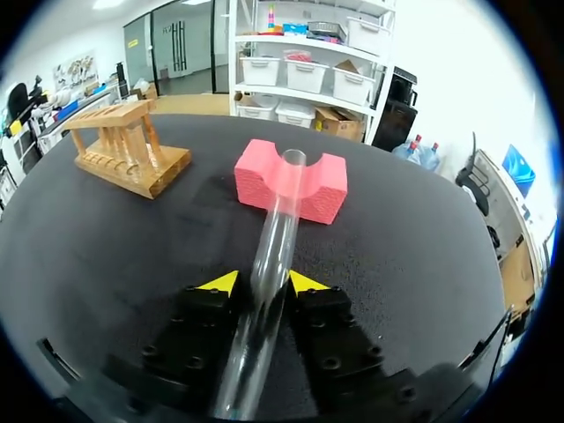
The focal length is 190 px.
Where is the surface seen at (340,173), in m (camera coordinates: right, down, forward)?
(0.052, -0.024, 0.129)

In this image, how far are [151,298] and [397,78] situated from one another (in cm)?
192.4

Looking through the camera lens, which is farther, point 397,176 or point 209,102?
point 209,102

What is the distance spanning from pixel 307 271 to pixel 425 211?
0.175m

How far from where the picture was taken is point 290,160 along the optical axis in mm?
149

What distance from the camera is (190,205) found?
0.496 feet

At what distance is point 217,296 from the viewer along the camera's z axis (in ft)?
0.243

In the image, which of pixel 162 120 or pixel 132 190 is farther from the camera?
pixel 162 120

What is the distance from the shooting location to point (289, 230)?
0.372ft

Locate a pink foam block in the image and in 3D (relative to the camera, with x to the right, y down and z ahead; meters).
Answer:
[327,189], at (0.038, -0.010, 0.120)

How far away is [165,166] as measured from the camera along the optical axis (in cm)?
16.3

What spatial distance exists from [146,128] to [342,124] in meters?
1.340

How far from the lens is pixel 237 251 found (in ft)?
0.416

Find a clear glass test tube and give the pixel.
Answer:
(274,265)

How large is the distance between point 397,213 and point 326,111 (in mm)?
1367

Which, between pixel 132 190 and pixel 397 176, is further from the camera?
pixel 397 176

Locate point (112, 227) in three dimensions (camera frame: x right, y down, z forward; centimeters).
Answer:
(-14.5, 2.1, 12.5)

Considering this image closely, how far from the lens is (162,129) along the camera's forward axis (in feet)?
0.843

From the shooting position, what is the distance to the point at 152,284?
10.1 cm
